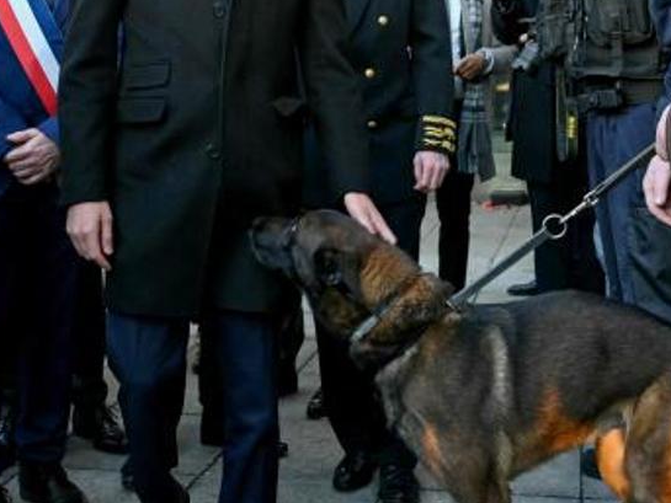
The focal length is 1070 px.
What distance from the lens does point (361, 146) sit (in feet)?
10.2

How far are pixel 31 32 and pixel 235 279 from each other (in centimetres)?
128

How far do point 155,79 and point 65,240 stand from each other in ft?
3.61

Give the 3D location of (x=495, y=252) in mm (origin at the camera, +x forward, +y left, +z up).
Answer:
(8523, -1254, -1)

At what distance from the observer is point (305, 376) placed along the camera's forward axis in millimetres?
5452

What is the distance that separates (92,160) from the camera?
2.82 m

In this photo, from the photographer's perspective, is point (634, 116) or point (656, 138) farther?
point (634, 116)

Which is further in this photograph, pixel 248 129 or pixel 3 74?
pixel 3 74

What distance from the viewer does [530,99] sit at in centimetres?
494

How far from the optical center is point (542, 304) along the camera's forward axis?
2.97 meters

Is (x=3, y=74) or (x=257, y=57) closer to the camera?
(x=257, y=57)

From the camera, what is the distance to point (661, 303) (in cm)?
319

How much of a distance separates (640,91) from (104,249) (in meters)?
1.62

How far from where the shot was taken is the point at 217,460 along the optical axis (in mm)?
4263

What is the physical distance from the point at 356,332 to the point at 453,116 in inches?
56.2

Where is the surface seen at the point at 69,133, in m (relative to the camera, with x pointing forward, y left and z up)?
(2.83, 0.71, 0.32)

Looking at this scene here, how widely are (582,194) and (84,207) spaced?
8.92 ft

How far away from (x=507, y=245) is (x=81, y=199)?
6323 millimetres

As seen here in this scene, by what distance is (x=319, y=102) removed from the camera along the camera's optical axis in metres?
3.05

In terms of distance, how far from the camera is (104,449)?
4.36 m

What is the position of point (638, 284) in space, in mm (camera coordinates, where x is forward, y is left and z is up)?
(3255, -900, -94)
